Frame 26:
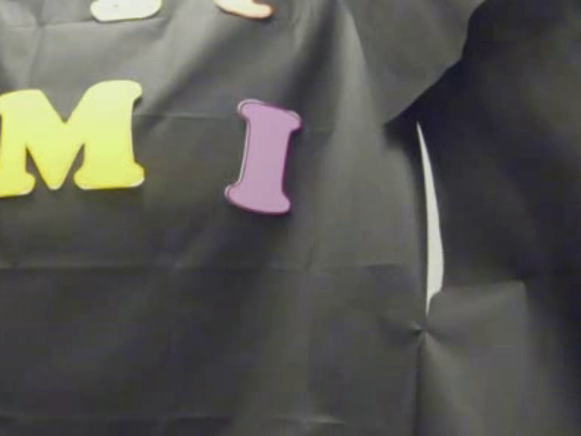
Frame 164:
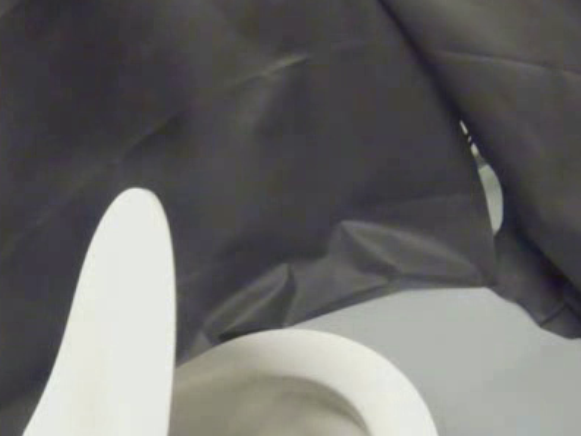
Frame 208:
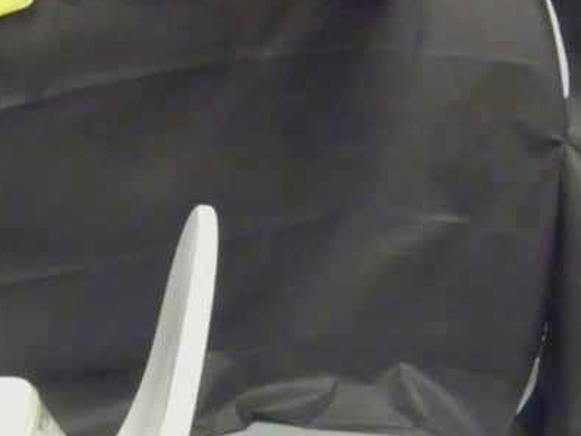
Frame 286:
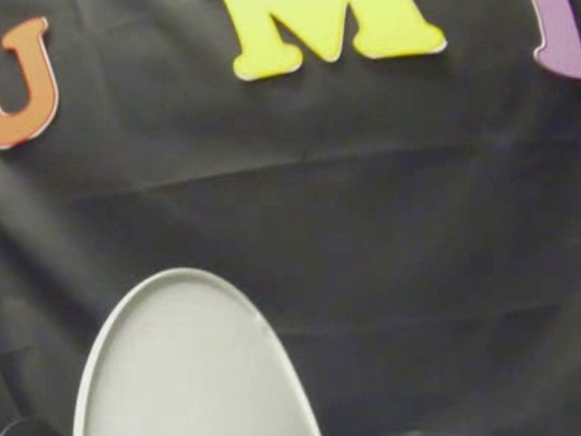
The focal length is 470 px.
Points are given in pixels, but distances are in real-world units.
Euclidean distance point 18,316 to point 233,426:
99.8 cm
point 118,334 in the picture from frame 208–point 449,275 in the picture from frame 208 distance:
75.4 cm
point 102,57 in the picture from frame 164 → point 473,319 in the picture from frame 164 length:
87.7 cm
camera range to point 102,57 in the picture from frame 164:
73.7 cm
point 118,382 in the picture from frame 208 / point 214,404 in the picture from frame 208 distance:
27.8 cm
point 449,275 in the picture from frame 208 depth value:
98.6 cm
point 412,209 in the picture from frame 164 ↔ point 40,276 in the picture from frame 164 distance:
80.3 cm
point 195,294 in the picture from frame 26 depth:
103.8 cm
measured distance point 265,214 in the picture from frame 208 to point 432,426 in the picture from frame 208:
79.0 cm
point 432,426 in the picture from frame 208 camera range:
112.7 cm
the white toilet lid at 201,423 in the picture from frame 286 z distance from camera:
34.1 cm
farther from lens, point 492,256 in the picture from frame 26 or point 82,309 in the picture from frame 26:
point 82,309 in the picture from frame 26
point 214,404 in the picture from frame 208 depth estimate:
115.4 cm
